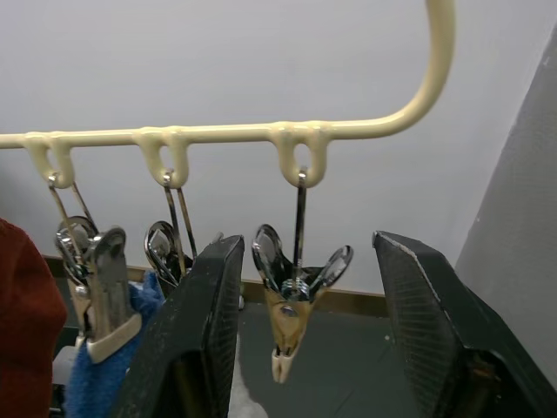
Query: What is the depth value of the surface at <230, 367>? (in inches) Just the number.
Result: 3.1
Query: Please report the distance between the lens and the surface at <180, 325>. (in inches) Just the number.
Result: 2.5
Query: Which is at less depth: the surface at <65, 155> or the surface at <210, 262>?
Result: surface at <210, 262>
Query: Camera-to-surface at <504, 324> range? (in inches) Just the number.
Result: 2.5
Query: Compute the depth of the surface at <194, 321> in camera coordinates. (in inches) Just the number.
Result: 2.6
